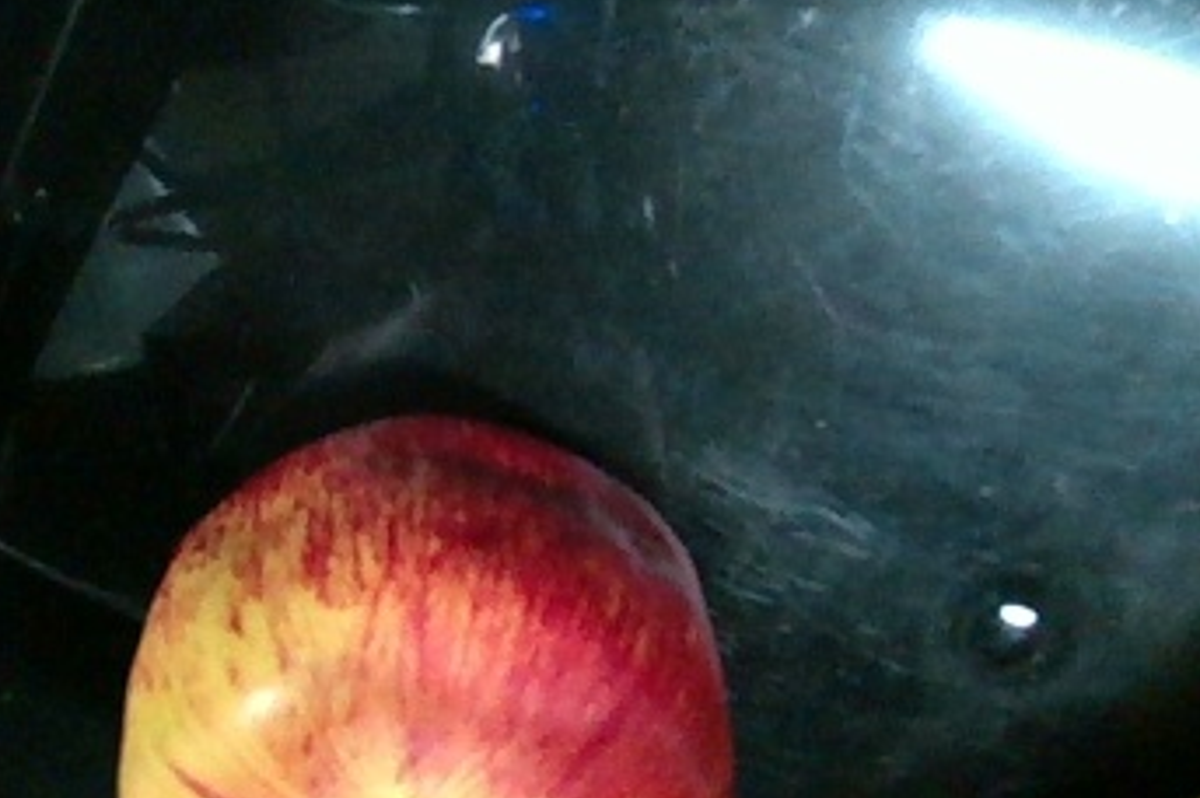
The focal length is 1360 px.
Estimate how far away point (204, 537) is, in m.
0.144
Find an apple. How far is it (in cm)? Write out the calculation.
Location: (425, 764)
Opposite edges: (120, 771), (729, 771)
Size in pixels = 729 - 120 = 609 px
Real size ≈ 5.9 cm
Depth = focal length * real size / size in pixels = 1360 * 5.9 / 609 = 13.2 cm
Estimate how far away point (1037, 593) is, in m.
0.185
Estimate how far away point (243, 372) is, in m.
0.182
